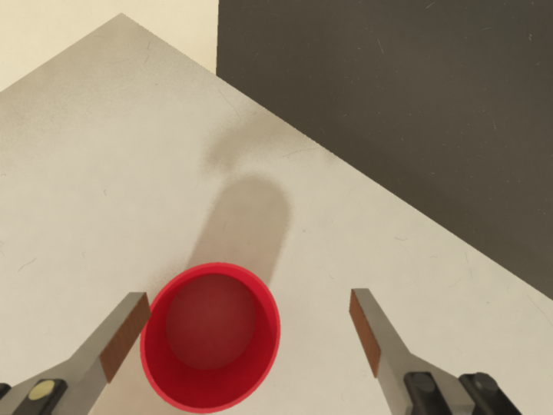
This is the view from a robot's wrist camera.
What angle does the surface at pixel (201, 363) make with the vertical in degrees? 90
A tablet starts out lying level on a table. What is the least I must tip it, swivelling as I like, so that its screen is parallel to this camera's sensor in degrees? 23
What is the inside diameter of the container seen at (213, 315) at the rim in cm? 6.0
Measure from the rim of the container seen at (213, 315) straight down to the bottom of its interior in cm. 6.0
